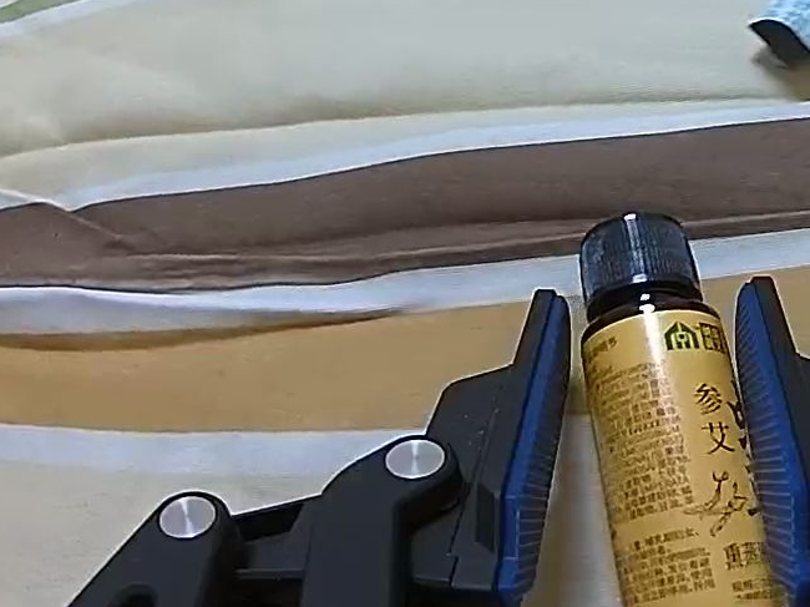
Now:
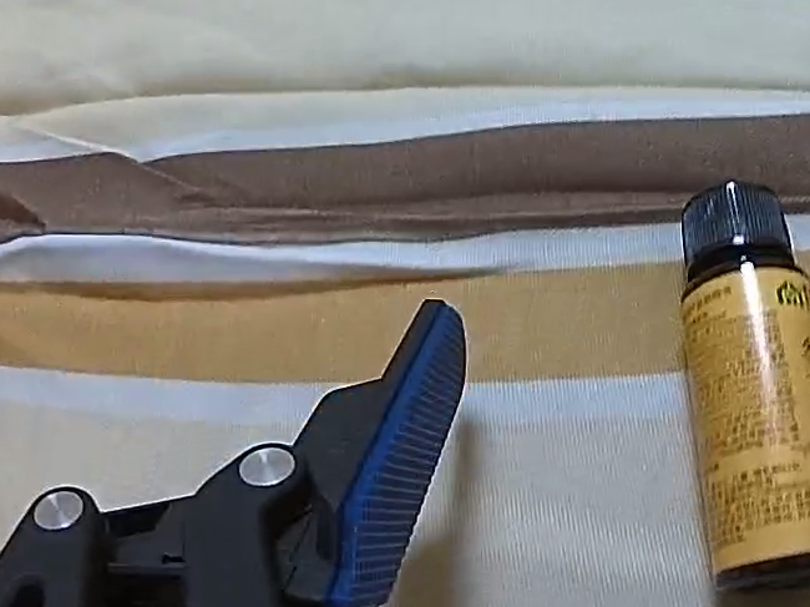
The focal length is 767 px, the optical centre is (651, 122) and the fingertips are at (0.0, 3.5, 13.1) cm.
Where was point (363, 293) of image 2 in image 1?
[267, 338]
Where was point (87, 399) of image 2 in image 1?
[21, 449]
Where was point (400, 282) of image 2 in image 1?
[305, 326]
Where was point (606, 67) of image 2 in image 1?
[517, 88]
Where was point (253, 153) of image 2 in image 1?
[172, 197]
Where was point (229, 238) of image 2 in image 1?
[146, 286]
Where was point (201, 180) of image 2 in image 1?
[123, 226]
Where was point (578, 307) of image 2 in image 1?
[480, 348]
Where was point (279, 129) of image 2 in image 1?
[196, 170]
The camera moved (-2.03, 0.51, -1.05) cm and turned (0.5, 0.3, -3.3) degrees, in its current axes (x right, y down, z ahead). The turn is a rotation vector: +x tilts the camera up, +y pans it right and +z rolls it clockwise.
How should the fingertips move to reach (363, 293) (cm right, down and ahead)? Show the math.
In image 1: (267, 338)
Lens distortion: too large to triangulate
Depth by eye ~ 13.9 cm
Right of the camera ~ -5.6 cm
Down from the camera ~ 3.3 cm
From the fingertips = (right, down, depth) - fingertips = (-5.6, 3.3, 13.9) - (0.0, 3.5, 13.1) = (-5.6, -0.2, 0.8) cm
If I closed now, would that point be between the fingertips? no
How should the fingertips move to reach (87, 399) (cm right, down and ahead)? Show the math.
In image 1: (21, 449)
Lens distortion: too large to triangulate
Depth by eye ~ 11.6 cm
Right of the camera ~ -11.4 cm
Down from the camera ~ 5.6 cm
From the fingertips = (right, down, depth) - fingertips = (-11.4, 5.6, 11.6) - (0.0, 3.5, 13.1) = (-11.4, 2.1, -1.5) cm
If I closed now, would that point be between the fingertips? no
